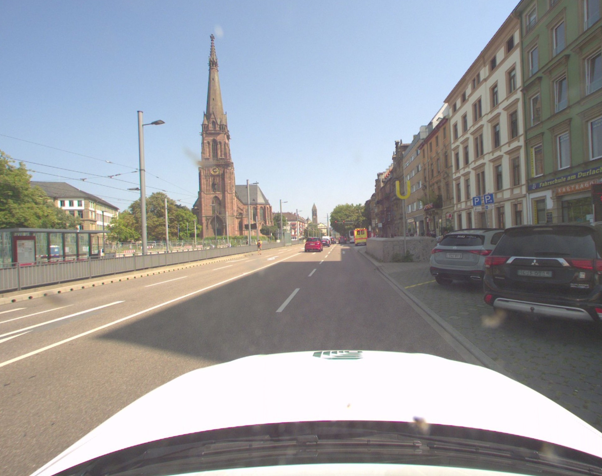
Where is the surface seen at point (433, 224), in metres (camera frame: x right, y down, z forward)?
(19.42, -1.94, 42.31)

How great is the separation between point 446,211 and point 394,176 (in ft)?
128

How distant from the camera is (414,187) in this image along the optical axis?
5330cm

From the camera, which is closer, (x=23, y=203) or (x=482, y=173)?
(x=482, y=173)

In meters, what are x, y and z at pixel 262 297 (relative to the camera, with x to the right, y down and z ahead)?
(-0.96, 1.54, 8.19)

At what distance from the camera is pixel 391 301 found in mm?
6898

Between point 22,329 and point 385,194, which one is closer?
point 22,329

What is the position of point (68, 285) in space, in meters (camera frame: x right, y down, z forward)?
(-9.09, 1.83, 13.16)

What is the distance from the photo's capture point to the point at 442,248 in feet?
26.1

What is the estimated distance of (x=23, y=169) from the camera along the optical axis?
2602 inches

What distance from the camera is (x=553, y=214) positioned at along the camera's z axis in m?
17.6

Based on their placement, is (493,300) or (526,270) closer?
(526,270)

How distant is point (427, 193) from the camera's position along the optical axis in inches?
1737

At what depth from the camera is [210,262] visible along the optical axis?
81.6 ft

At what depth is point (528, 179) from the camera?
19.8 metres

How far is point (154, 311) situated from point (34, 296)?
287 inches

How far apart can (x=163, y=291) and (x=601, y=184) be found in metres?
19.3

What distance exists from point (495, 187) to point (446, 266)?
21.7 meters

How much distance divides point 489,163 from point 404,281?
2183 cm

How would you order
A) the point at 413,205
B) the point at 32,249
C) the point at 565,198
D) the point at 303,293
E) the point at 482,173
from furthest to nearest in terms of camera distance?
the point at 413,205 → the point at 482,173 → the point at 32,249 → the point at 565,198 → the point at 303,293

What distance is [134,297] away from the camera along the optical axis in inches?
367

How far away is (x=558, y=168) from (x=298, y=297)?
19303 mm

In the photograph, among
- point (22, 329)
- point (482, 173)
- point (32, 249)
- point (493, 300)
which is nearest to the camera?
point (493, 300)
